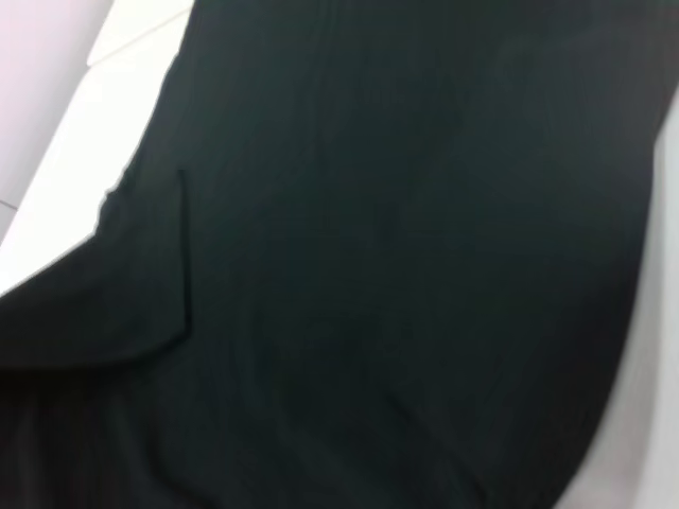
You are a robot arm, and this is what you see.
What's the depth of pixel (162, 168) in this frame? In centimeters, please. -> ~61.2 centimeters.
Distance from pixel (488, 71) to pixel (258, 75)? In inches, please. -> ~10.0 inches.
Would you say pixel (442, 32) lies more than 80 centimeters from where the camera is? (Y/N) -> N.
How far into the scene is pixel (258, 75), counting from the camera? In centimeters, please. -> ~56.0 centimeters.
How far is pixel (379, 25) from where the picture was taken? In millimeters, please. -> ~459 millimeters.
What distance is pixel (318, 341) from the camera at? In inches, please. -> ~14.1 inches.
